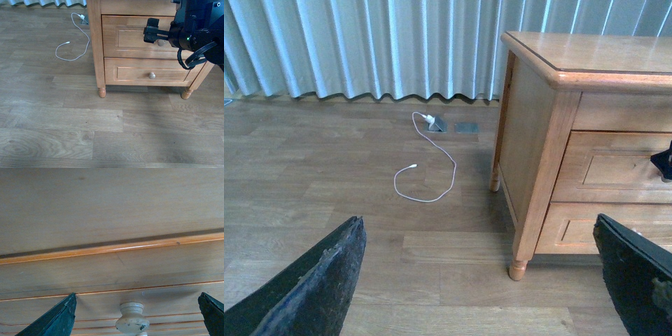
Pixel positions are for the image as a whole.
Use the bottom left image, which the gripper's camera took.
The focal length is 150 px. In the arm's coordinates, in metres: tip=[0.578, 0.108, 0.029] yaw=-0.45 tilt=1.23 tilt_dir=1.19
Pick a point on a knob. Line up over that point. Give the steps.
Knob: at (131, 317)
Spot straight below the gripper: (134, 295)
Offset right in the image ≈ -0.004 m
Offset up in the image ≈ -0.011 m
Image right, in the arm's axes = (cos(yaw), sin(yaw)) = (cos(-0.45), sin(-0.45)) = (0.900, -0.435)
Image up, in the arm's axes = (-sin(yaw), cos(yaw)) = (0.435, 0.900)
Move = offset right × image right + offset up × image up = -0.004 × (0.900, -0.435) + (-0.011) × (0.435, 0.900) = (-0.008, -0.008) m
Target = tip + move = (0.578, 0.108) + (-0.008, -0.008) = (0.570, 0.100) m
Length of the move = √((-0.008)² + (-0.008)²) = 0.011 m
Lined up before the move (within 0.02 m)? 0.011 < 0.02, so yes
